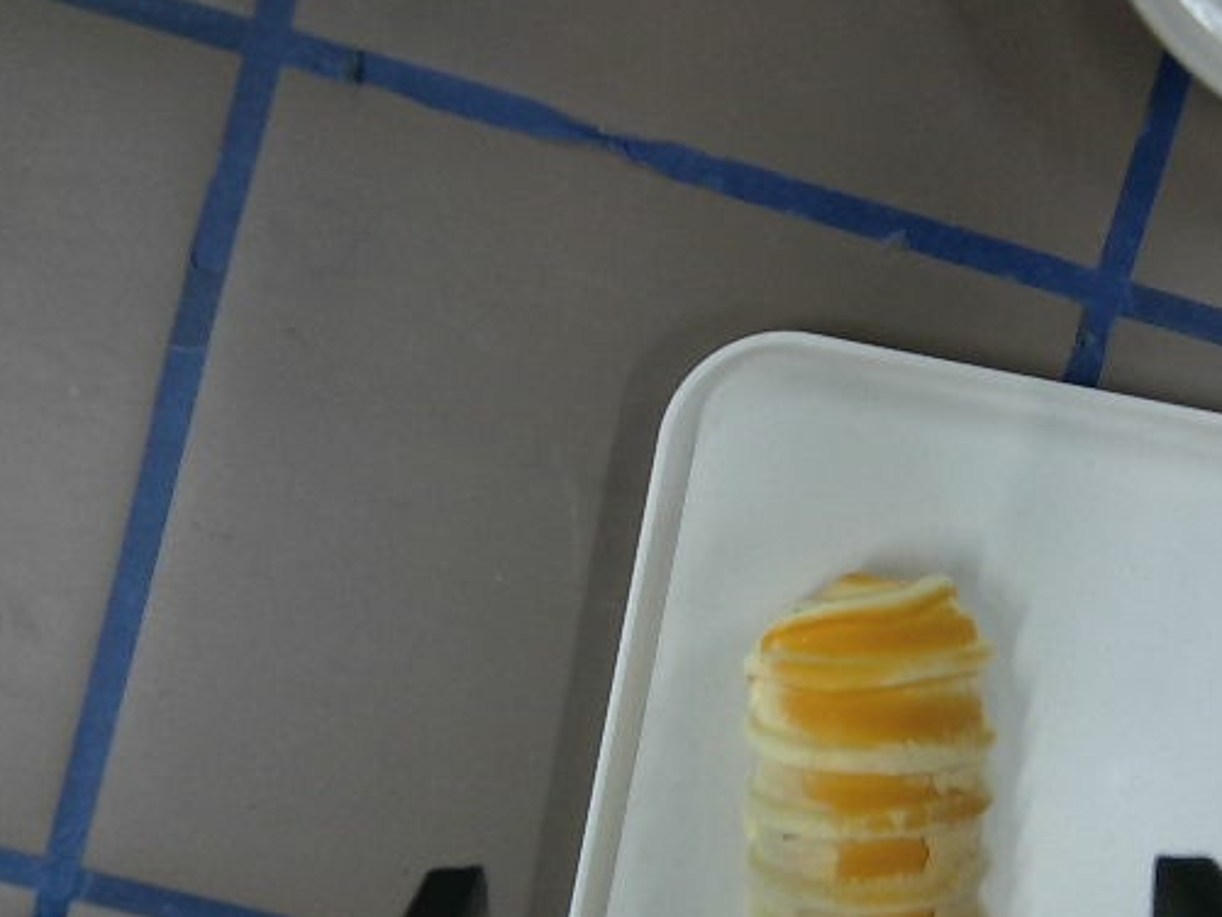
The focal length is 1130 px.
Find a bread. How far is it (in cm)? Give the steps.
Location: (867, 727)
Opposite edges: (747, 820), (979, 820)
Span in pixels = 979 − 747 = 232 px
True span ≈ 6.0 cm
Distance from the camera = focal length × true span ÷ span in pixels = 1130 × 6.0 ÷ 232 = 29.2 cm
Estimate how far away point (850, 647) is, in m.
0.288
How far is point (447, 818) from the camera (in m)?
0.324
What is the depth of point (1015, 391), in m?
0.313
